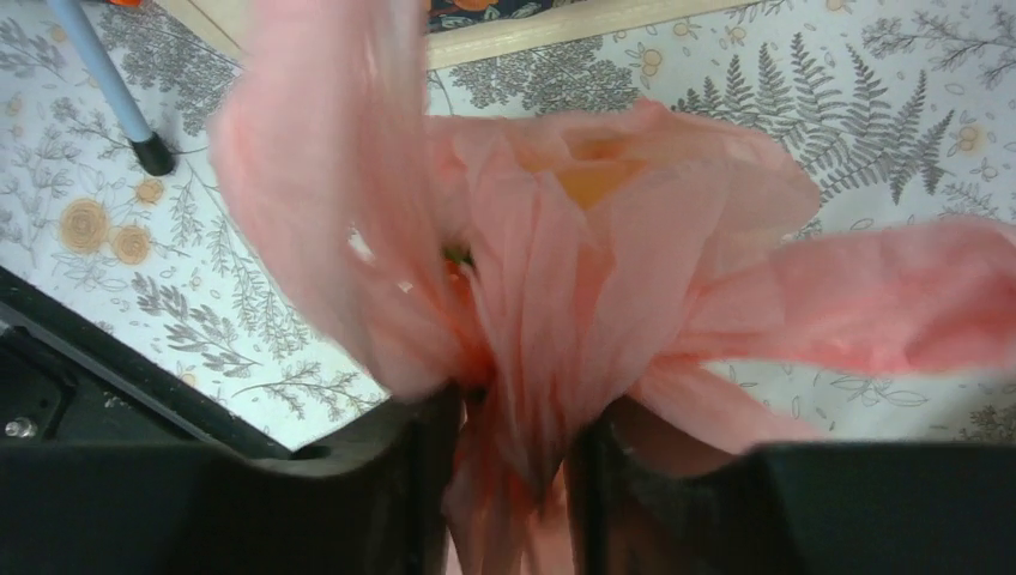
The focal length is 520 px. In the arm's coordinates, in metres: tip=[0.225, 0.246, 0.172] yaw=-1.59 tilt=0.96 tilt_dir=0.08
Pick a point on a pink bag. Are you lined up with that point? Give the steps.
Pink bag: at (382, 176)
Going straight down, the gripper lands at: (510, 357)
Gap right in the picture ≈ -0.032 m
Gap up in the picture ≈ 0.048 m
Picture right, in the arm's axes = (cos(yaw), sin(yaw)) = (cos(-1.59), sin(-1.59)) = (-0.019, -1.000)
Picture up, in the arm's axes = (-sin(yaw), cos(yaw)) = (1.000, -0.019)
Move = gap right × picture right + gap up × picture up = -0.032 × (-0.019, -1.000) + 0.048 × (1.000, -0.019) = (0.049, 0.031) m
New position = tip + move = (0.225, 0.246) + (0.049, 0.031) = (0.274, 0.277) m
Distance to move = √(0.049² + 0.031²) = 0.058 m
Lined up (within 0.02 m)? 0.058 ≥ 0.02, so no
